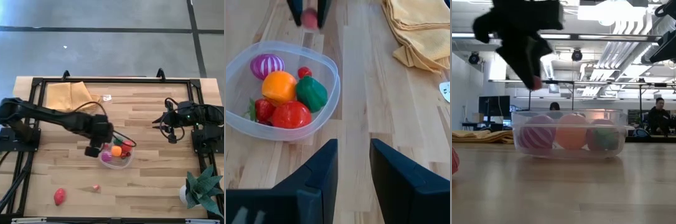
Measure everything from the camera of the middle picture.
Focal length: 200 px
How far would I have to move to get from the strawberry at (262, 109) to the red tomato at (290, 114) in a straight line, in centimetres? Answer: Approximately 4.7 cm.
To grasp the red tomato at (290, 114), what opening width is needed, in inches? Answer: Approximately 1.5 in.
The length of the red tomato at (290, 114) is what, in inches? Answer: Approximately 2.2 in.
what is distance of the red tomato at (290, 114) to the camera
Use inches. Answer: Approximately 10.9 in.
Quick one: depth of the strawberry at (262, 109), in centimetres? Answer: Approximately 29.2 cm.
